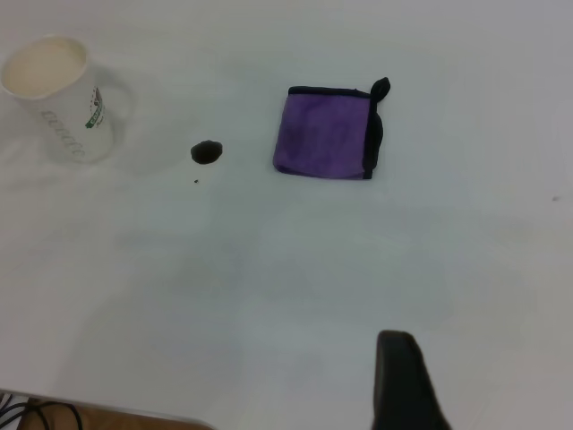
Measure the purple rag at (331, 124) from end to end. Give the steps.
Actual span ≈ 11.3 cm
Endpoints: (282, 117), (382, 132)
Apparent span = √((382 - 282)² + (132 - 117)²) = 101 px
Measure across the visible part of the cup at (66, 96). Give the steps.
Actual span ≈ 7.1 cm
Endpoints: (39, 122), (93, 72)
Apparent span = √((93 - 39)² + (122 - 72)²) = 74 px
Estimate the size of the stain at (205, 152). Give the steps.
Actual span ≈ 3.4 cm
Endpoints: (191, 152), (221, 152)
Apparent span = 221 - 191 = 30 px
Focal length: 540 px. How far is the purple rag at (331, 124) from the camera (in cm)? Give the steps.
Distance = focal length × actual span / apparent span = 540 × 11.3 / 101 = 60.4 cm
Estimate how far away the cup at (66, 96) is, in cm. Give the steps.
Distance = focal length × actual span / apparent span = 540 × 7.1 / 74 = 51.8 cm
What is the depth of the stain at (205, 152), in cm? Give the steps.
Distance = focal length × actual span / apparent span = 540 × 3.4 / 30 = 61.2 cm
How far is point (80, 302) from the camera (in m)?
0.523
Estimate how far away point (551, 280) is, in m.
0.498
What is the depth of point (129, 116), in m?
0.647
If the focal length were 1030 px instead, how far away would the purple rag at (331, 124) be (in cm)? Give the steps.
Distance = focal length × actual span / apparent span = 1030 × 11.3 / 101 = 115.2 cm
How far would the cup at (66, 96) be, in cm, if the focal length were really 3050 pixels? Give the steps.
Distance = focal length × actual span / apparent span = 3050 × 7.1 / 74 = 292.6 cm
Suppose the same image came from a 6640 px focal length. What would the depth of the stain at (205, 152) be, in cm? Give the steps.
Distance = focal length × actual span / apparent span = 6640 × 3.4 / 30 = 752.5 cm
